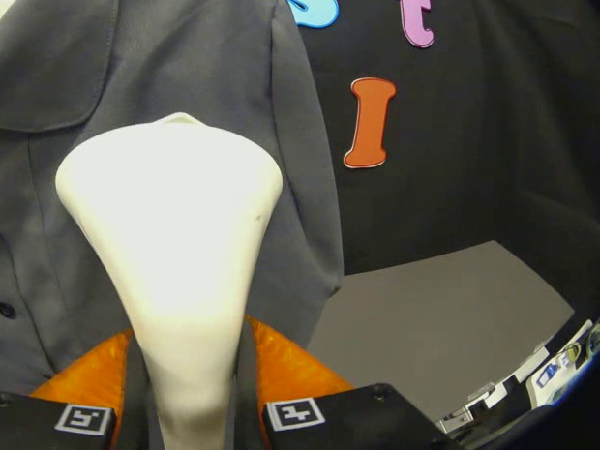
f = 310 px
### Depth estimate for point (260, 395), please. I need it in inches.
3.5 inches

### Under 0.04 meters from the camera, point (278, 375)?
no

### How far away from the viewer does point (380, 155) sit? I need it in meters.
1.007 meters

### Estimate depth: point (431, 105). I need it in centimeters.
98.6 centimeters

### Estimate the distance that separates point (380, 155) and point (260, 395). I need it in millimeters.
1014 millimeters

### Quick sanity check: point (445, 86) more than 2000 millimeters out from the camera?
no

